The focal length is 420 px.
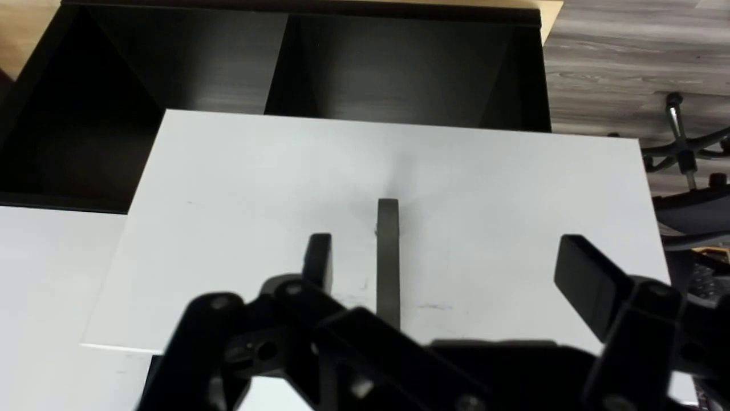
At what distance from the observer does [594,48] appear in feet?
5.967

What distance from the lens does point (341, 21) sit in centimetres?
65.4

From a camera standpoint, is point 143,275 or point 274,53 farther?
point 274,53

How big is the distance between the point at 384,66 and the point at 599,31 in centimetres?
145.4

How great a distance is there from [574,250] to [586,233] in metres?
0.121

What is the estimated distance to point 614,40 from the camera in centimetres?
177.2

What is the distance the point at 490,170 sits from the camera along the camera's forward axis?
0.276 m

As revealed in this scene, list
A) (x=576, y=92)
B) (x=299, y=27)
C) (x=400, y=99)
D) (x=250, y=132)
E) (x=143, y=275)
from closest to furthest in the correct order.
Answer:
(x=143, y=275)
(x=250, y=132)
(x=299, y=27)
(x=400, y=99)
(x=576, y=92)

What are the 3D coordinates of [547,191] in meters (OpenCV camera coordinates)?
(0.115, -0.010, 0.269)

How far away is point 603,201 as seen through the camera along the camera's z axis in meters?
0.265

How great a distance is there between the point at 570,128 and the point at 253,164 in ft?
7.867

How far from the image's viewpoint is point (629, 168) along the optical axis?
27.6 cm

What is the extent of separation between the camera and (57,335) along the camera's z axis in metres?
0.461

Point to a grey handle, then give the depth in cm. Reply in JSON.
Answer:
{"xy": [388, 257], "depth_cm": 21.9}

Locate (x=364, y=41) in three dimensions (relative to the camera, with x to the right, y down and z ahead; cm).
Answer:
(-0.5, -27.2, 68.7)

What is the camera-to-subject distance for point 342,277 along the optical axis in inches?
9.53

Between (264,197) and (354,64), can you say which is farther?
(354,64)

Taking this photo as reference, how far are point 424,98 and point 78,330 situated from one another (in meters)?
0.643
